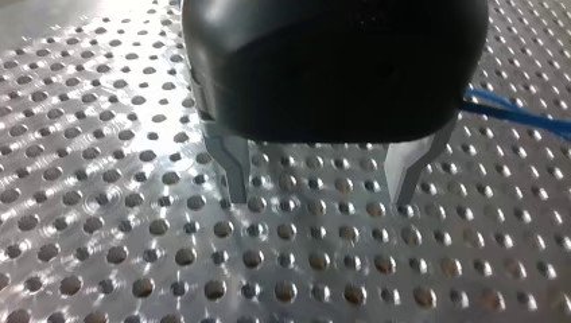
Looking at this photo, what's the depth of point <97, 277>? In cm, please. Roughly 16.6 cm.
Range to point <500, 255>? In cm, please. Looks like 18.3 cm.
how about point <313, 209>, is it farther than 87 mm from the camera yes
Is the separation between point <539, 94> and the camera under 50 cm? yes
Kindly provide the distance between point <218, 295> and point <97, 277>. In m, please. ~0.050 m
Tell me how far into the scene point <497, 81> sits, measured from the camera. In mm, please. 267 mm or so.
